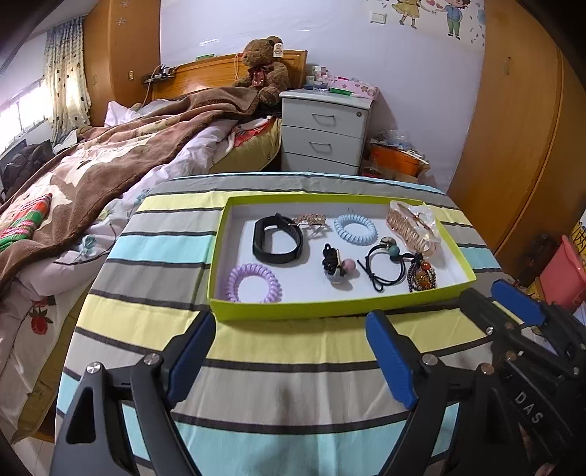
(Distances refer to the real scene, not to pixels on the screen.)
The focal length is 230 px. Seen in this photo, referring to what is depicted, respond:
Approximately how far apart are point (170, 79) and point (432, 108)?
1.99m

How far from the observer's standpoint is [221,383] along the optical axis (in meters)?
0.15

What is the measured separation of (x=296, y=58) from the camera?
964 mm

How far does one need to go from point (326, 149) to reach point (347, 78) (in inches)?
23.16

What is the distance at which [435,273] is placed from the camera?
0.766ft

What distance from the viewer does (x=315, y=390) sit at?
15.0 cm

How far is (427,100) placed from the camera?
90.9cm

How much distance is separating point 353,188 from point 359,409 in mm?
321

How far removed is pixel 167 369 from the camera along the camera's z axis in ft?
0.22

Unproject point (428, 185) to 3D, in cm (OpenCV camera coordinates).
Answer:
(92.8, -44.5, 125.1)

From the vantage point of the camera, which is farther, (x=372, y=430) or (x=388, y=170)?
(x=388, y=170)

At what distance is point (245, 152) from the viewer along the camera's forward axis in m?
0.84

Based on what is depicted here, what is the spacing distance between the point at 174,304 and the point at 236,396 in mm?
107

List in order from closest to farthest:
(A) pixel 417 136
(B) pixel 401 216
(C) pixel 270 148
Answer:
(B) pixel 401 216 → (C) pixel 270 148 → (A) pixel 417 136

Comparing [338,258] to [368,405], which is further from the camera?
[338,258]

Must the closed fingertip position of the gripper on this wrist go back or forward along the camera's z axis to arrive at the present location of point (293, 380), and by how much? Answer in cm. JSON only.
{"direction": "forward", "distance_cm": 2.5}

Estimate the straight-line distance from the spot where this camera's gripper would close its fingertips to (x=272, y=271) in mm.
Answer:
98

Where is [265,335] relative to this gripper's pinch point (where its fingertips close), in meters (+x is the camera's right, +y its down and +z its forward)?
(-0.020, 0.036, 0.051)

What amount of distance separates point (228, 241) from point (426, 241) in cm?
22.9

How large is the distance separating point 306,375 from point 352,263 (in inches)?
4.62

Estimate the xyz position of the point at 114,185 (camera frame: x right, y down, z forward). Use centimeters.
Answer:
(-46.7, -17.7, 44.8)

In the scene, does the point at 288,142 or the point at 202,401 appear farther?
the point at 288,142

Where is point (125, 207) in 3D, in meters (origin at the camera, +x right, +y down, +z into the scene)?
(-0.384, -0.103, 0.417)

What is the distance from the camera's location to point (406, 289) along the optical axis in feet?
0.71

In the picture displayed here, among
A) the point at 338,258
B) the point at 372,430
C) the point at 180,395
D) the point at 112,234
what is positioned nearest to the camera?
the point at 180,395

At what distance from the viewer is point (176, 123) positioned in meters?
0.83

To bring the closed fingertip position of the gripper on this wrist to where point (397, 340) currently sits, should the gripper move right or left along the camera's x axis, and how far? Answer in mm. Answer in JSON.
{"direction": "right", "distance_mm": 46}
